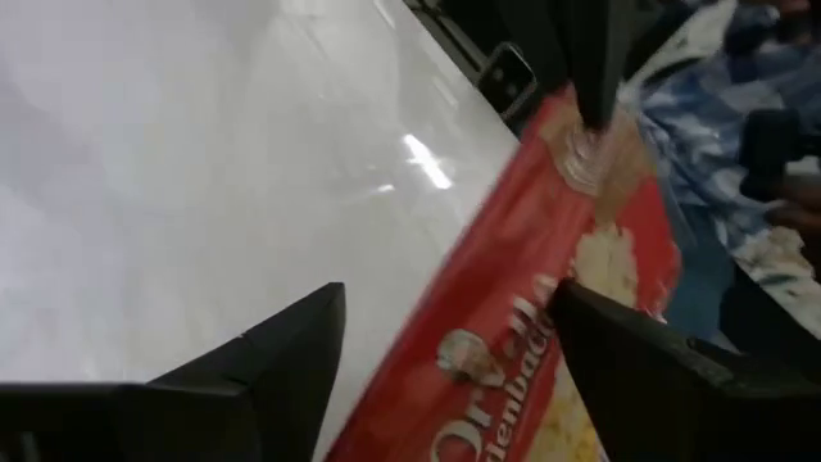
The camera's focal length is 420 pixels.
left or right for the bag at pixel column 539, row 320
right
